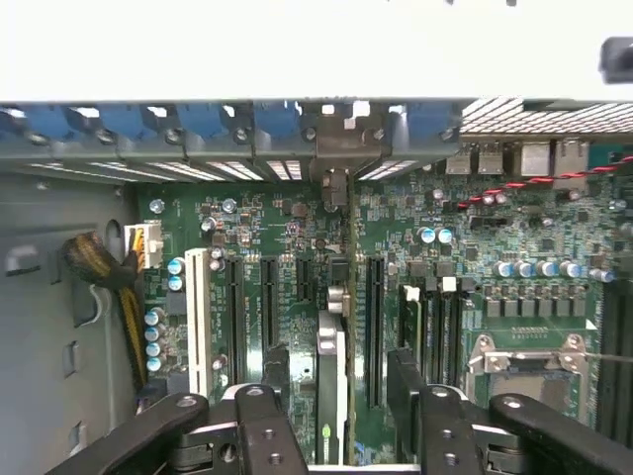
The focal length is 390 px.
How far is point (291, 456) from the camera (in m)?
0.075
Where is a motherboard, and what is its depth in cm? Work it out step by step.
Pixel: (487, 284)
Opposite edges: (146, 332), (601, 300)
Apparent span = sqrt((601 - 146)**2 + (332 - 300)**2) = 456 px
Real span ~ 26.9 cm
Depth = focal length * real span / apparent span = 390 * 26.9 / 456 = 23.0 cm
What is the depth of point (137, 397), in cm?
21.3
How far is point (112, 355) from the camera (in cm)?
20.5
